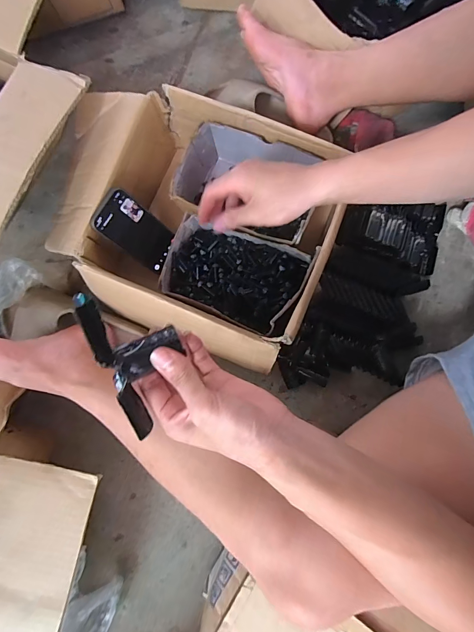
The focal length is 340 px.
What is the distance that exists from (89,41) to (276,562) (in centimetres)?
91.2

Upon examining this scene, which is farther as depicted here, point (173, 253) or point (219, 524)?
point (173, 253)

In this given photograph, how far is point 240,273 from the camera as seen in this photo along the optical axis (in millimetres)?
496

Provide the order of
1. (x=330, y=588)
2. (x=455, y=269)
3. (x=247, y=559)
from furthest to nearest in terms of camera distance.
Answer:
(x=455, y=269), (x=247, y=559), (x=330, y=588)

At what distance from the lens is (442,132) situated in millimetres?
316

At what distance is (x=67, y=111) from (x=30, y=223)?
0.24 m

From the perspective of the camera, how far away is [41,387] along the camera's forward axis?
19.00 inches

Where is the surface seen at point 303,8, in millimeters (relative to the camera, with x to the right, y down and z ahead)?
(107, -495, 515)

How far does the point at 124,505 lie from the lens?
55.9 cm

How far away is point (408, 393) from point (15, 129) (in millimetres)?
650

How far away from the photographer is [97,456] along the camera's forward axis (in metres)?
0.57

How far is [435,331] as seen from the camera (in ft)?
1.82

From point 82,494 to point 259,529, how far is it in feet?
0.75

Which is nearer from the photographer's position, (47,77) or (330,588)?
(330,588)

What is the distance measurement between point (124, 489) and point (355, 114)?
743 millimetres

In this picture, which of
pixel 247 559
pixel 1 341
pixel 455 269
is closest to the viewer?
pixel 247 559

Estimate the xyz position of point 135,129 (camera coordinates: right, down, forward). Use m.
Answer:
(-0.151, -0.279, 0.500)

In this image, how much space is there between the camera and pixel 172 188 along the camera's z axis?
50.4cm

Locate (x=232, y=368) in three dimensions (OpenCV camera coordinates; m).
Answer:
(-0.006, 0.082, 0.568)

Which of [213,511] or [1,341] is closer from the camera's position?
[213,511]

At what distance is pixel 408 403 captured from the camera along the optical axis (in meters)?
0.43

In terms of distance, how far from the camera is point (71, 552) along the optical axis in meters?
0.43

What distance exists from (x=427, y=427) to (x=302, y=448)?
0.670ft
